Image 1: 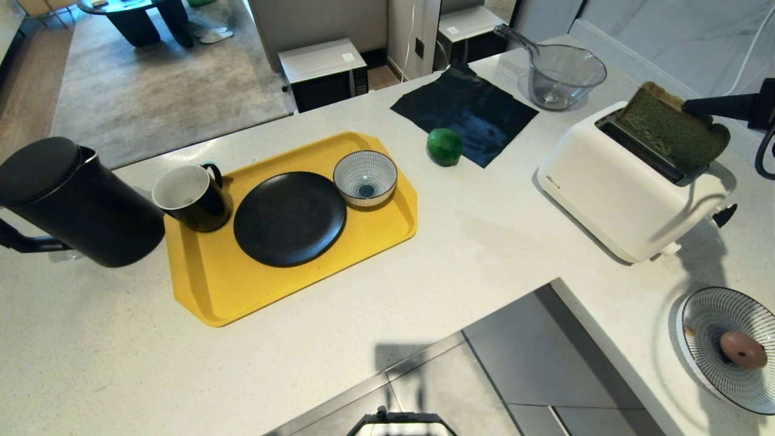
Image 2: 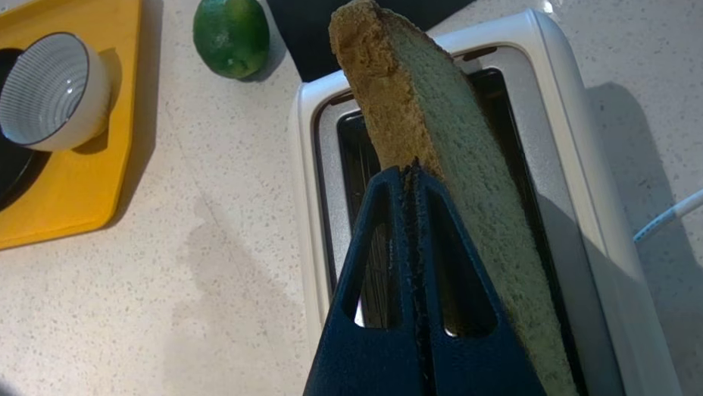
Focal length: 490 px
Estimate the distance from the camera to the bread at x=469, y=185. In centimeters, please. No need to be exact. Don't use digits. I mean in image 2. thirteen centimetres
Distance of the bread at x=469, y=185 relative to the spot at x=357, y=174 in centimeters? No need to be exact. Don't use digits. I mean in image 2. nine centimetres
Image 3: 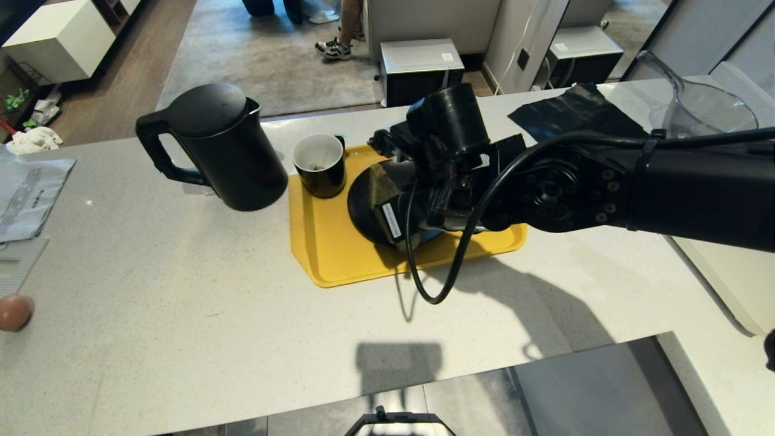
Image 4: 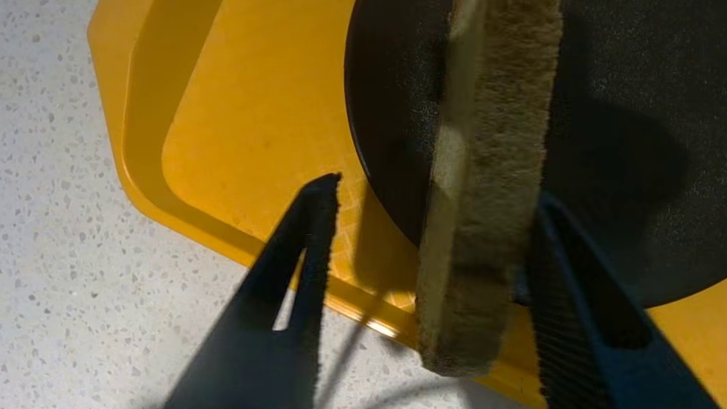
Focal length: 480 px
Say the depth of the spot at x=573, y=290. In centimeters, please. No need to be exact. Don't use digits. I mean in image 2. sixteen centimetres
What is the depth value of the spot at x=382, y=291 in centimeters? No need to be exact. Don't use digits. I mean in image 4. twenty-three centimetres
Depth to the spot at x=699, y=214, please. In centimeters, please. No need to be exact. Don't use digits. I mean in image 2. thirty centimetres
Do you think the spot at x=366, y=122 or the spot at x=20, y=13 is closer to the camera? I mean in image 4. the spot at x=366, y=122
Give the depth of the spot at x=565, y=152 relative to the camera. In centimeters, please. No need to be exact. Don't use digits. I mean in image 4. twenty-one centimetres
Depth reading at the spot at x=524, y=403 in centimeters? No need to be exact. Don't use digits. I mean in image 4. twenty-one centimetres
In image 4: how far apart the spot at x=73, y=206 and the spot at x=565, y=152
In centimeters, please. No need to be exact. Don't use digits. twenty-five centimetres
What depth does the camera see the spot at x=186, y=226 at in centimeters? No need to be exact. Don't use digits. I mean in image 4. twenty-three centimetres
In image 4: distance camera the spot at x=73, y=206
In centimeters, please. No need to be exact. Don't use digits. twenty-six centimetres
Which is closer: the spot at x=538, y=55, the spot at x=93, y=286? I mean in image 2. the spot at x=538, y=55
